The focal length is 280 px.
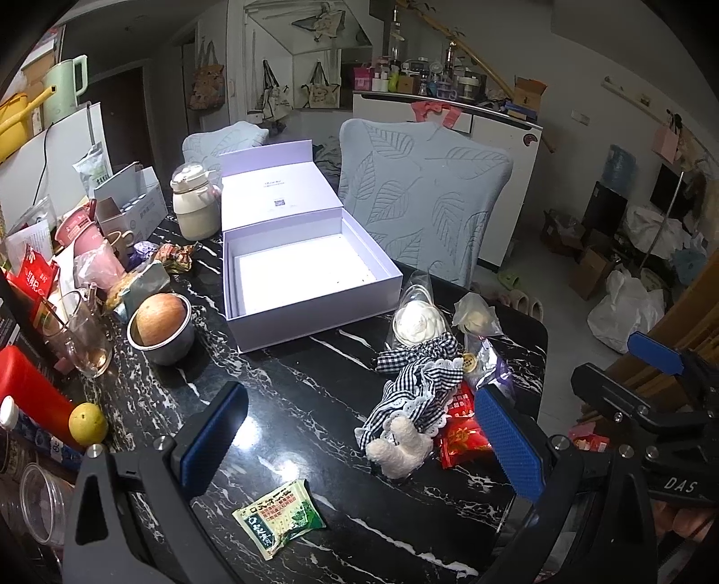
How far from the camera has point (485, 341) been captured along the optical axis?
283 millimetres

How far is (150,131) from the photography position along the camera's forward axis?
7.523 ft

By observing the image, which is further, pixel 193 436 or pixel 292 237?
pixel 292 237

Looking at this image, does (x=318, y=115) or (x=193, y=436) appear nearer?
(x=193, y=436)

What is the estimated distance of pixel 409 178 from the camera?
62.7 centimetres

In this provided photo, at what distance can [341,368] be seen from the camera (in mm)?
313

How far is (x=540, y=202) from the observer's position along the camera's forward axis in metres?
2.01

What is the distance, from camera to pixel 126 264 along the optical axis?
0.43 meters

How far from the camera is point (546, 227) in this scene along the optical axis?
2.00 m

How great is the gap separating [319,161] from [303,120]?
1.738 feet

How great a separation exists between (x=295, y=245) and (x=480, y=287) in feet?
4.46

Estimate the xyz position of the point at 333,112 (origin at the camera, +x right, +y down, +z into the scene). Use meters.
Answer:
(-0.210, -1.591, 1.882)

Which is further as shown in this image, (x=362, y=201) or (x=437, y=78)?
(x=437, y=78)

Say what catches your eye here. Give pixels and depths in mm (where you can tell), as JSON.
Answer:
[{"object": "apple", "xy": [162, 324], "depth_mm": 260}, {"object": "black marble table", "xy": [288, 395], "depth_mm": 283}, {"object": "cream jug", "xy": [193, 211], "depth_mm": 453}, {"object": "green sachet", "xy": [279, 517], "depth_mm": 180}, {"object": "leaf-pattern chair", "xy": [423, 198], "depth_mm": 625}, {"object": "lemon", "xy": [88, 422]}]

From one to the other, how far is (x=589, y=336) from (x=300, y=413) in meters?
1.84

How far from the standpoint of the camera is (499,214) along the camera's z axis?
144.9 cm

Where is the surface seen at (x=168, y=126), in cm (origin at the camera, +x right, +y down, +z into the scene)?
(-228.9, -212.9, 220.4)

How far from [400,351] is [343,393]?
7.8cm
